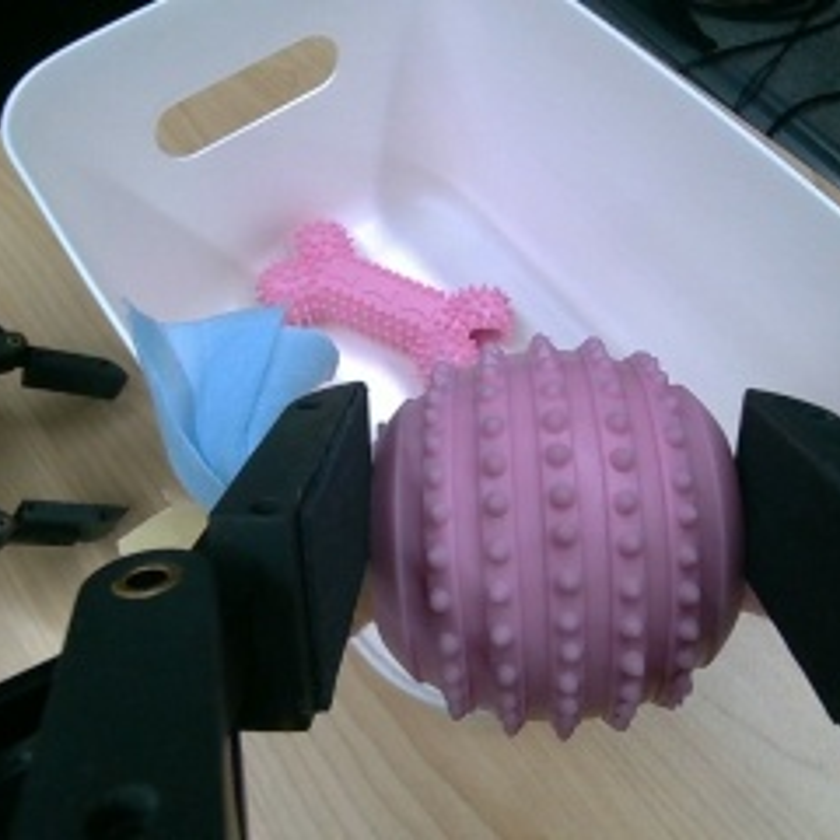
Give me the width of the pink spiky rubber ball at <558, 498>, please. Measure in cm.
approx. 4.6 cm

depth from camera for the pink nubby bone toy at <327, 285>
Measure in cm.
approx. 34.7 cm

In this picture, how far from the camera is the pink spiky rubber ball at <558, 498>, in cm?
approx. 9.1 cm

